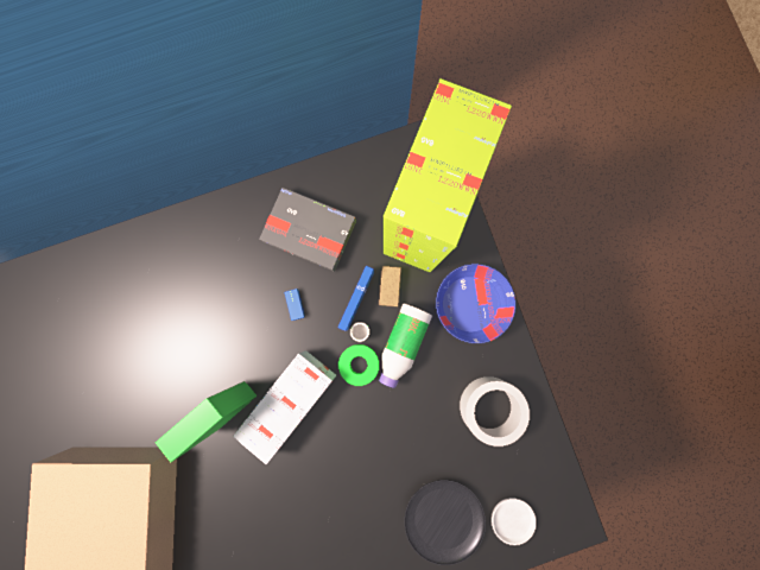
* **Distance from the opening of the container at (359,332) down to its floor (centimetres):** 3.0
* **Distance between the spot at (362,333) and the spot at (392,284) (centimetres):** 10.2
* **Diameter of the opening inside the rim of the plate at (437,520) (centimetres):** 13.3
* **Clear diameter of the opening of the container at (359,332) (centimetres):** 2.7
